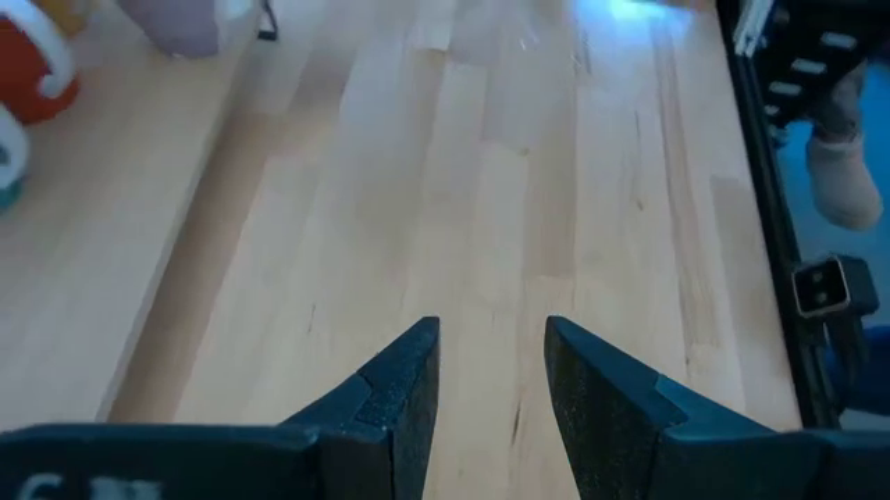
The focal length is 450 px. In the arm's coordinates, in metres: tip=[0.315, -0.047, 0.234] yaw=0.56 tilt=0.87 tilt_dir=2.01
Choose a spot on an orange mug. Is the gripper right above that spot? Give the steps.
Orange mug: at (38, 75)
Spot straight below the gripper: (419, 445)
Offset right in the image ≈ -0.290 m
Offset up in the image ≈ 0.235 m
Image right, in the arm's axes = (cos(yaw), sin(yaw)) = (cos(0.56), sin(0.56)) = (0.847, 0.531)
Image up, in the arm's axes = (-sin(yaw), cos(yaw)) = (-0.531, 0.847)
Move = offset right × image right + offset up × image up = -0.290 × (0.847, 0.531) + 0.235 × (-0.531, 0.847) = (-0.370, 0.045) m
Target = tip + move = (0.315, -0.047) + (-0.370, 0.045) = (-0.055, -0.002) m
Length of the move = √((-0.370)² + 0.045²) = 0.373 m
Lined up (within 0.02 m)? 0.373 ≥ 0.02, so no
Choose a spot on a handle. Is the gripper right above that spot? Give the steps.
Handle: at (50, 49)
Spot straight below the gripper: (419, 445)
Offset right in the image ≈ -0.276 m
Offset up in the image ≈ 0.245 m
Image right, in the arm's axes = (cos(yaw), sin(yaw)) = (cos(0.56), sin(0.56)) = (0.847, 0.531)
Image up, in the arm's axes = (-sin(yaw), cos(yaw)) = (-0.531, 0.847)
Move = offset right × image right + offset up × image up = -0.276 × (0.847, 0.531) + 0.245 × (-0.531, 0.847) = (-0.364, 0.061) m
Target = tip + move = (0.315, -0.047) + (-0.364, 0.061) = (-0.049, 0.014) m
Length of the move = √((-0.364)² + 0.061²) = 0.369 m
Lined up (within 0.02 m)? 0.369 ≥ 0.02, so no
